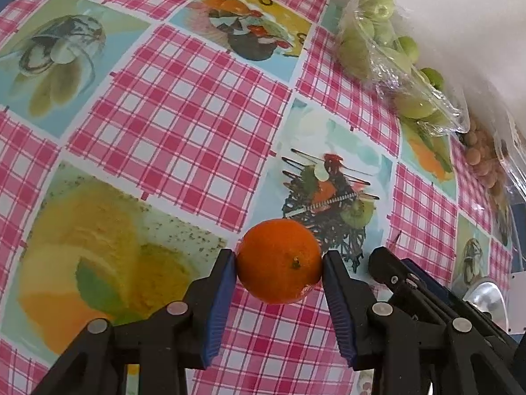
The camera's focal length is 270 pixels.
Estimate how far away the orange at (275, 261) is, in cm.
11.8
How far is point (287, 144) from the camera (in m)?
0.203
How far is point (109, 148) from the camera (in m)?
0.144
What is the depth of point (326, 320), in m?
0.176
